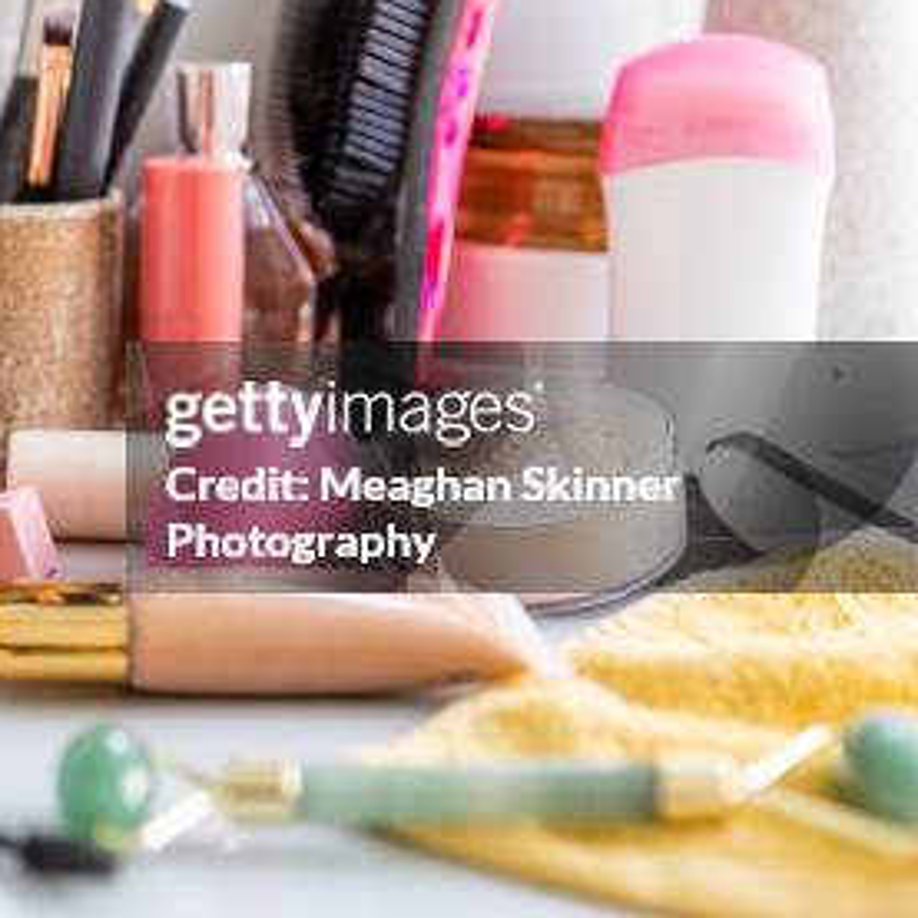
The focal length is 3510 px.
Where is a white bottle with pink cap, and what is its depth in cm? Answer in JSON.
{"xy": [717, 193], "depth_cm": 91.7}
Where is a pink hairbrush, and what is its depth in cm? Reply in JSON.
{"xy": [389, 77], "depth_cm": 98.0}
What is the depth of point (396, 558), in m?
0.846
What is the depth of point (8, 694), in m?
0.783
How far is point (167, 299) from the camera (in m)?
0.944
